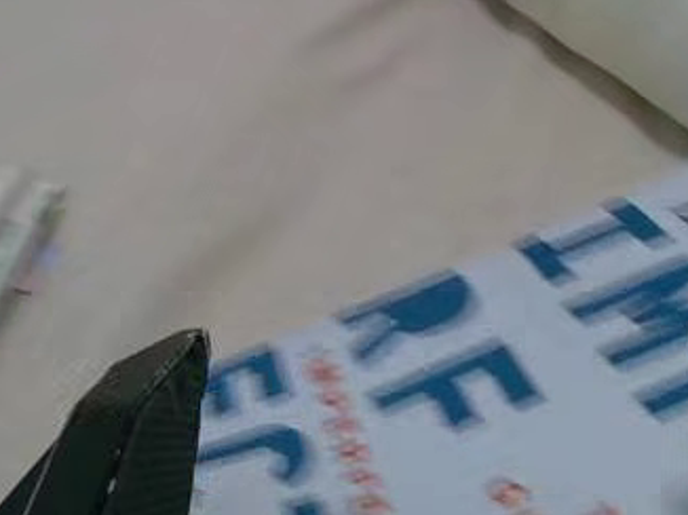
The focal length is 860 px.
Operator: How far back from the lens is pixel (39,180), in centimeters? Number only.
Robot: 37.2
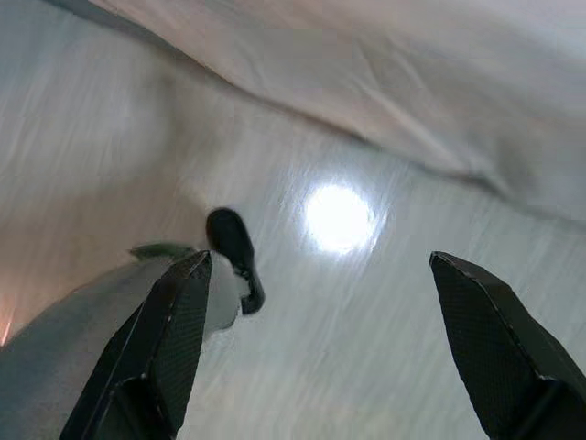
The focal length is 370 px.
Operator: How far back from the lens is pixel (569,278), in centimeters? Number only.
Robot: 69.6
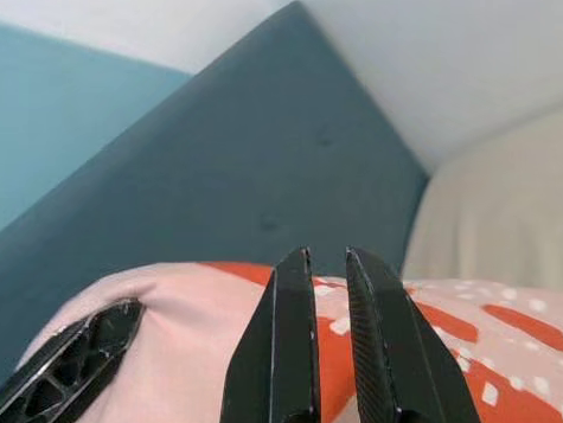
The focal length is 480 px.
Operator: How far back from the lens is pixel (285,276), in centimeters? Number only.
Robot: 9.3
